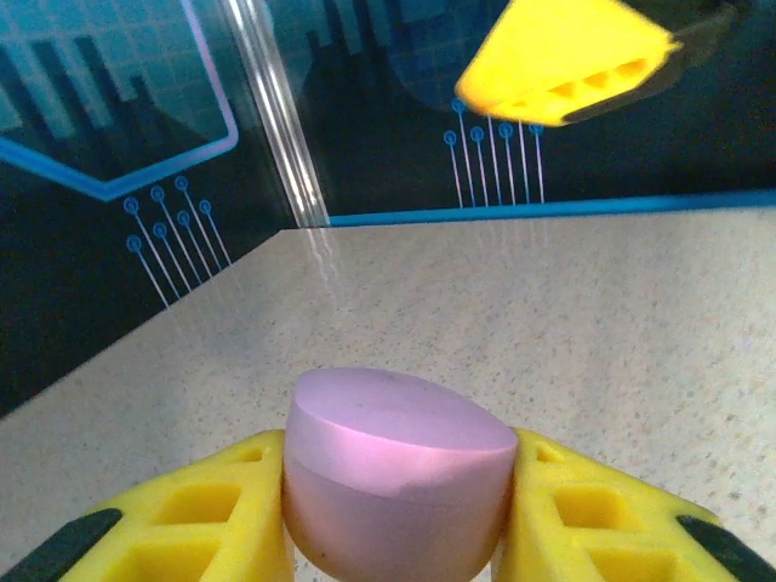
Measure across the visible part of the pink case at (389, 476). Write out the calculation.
Actual size ≈ 3.5 cm
Opposite edges: (285, 470), (510, 485)
Size in the image = sqrt((510 - 285)^2 + (485 - 470)^2) = 225 px
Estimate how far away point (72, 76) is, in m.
0.474
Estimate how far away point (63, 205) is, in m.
0.471
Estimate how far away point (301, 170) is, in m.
0.726
